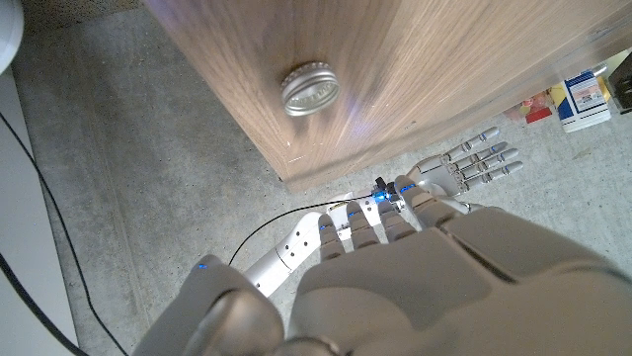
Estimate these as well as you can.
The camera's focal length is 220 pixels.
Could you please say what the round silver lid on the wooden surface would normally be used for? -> Closing a jar or bottle
How much farther away does the spot at 106,118 sit than the spot at 406,147 in mm? -> 122 millimeters farther.
Range to the spot at 352,183 in mm? -> I'd estimate 899 millimeters.
From the camera's point of view, which is nearer: the spot at 212,52 or the spot at 424,171? -> the spot at 212,52
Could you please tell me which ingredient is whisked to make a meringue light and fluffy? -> Egg whites
Find the depth of the bottle cap at 309,89. I need it in mm. -> The bottle cap at 309,89 sits about 129 millimeters away.
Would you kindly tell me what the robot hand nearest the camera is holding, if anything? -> Nothing that can be seen
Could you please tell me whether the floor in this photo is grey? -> Yes, the floor is grey.
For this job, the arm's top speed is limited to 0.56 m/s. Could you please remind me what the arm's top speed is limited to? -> The arm's top speed is limited to 0.56 m/s.
